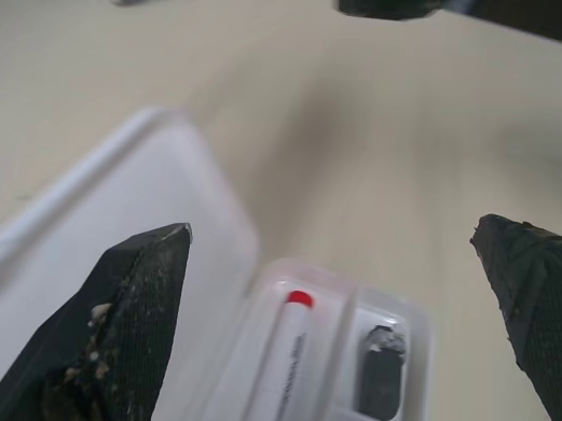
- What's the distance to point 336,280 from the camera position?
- 22.7 cm
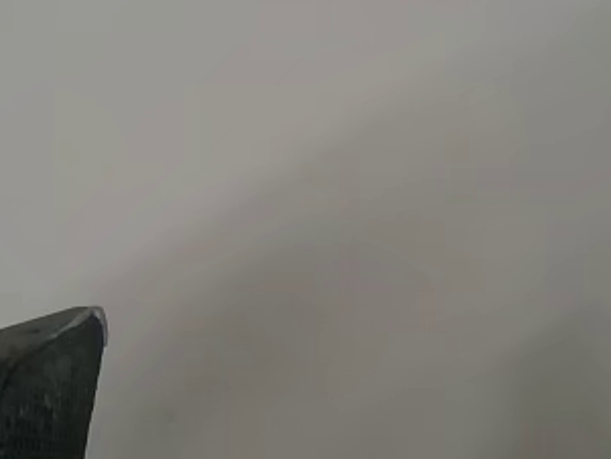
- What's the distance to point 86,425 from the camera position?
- 9.3 cm
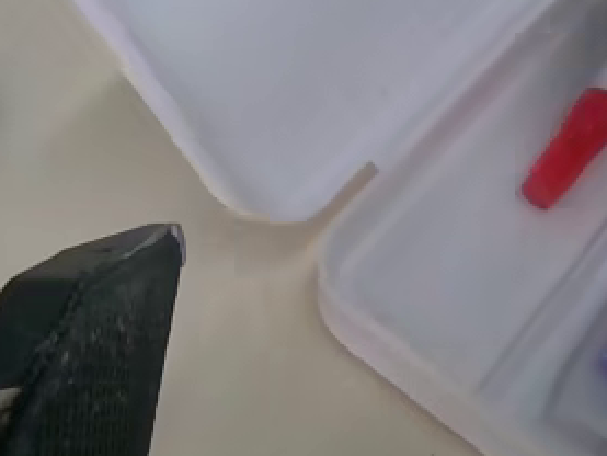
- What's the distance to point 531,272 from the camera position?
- 19.7 cm
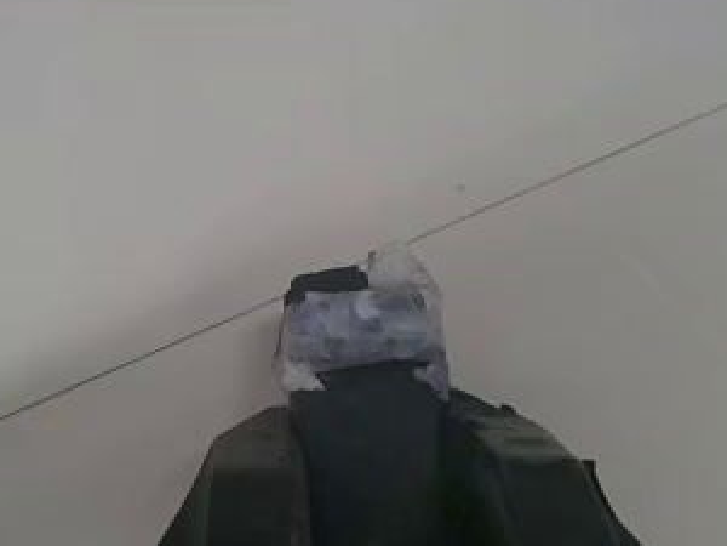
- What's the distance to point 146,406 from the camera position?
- 10.6 cm
